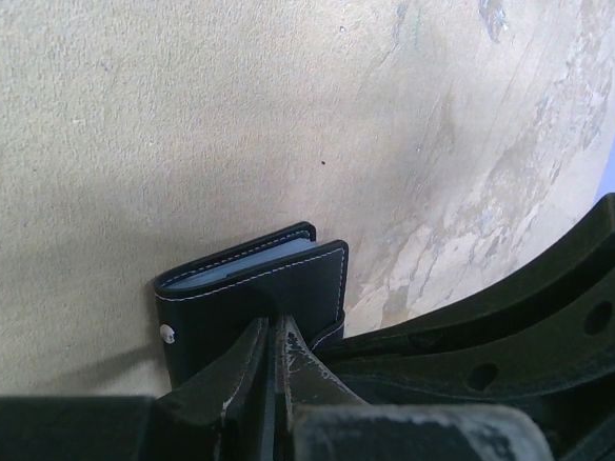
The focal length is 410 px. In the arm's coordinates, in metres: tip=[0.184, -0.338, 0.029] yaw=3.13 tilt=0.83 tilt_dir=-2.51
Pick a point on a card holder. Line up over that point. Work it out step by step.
Card holder: pixel (203, 318)
Going straight down, the gripper lands at: (240, 305)
Error right in the image ≈ -0.024 m
Error up in the image ≈ 0.010 m (measured parallel to the ground, though from here the point appears below the landing spot)
Image right, in the arm's axes = (cos(yaw), sin(yaw)) = (cos(3.13), sin(3.13)) = (-1.000, 0.012)
Image up, in the arm's axes = (-sin(yaw), cos(yaw)) = (-0.012, -1.000)
Move = error right × image right + error up × image up = -0.024 × (-1.000, 0.012) + 0.010 × (-0.012, -1.000) = (0.024, -0.010) m
Target = tip + move = (0.184, -0.338) + (0.024, -0.010) = (0.208, -0.348) m
Distance to move = √(0.024² + (-0.010)²) = 0.026 m
Already lined up (within 0.02 m)? 0.026 ≥ 0.02, so no
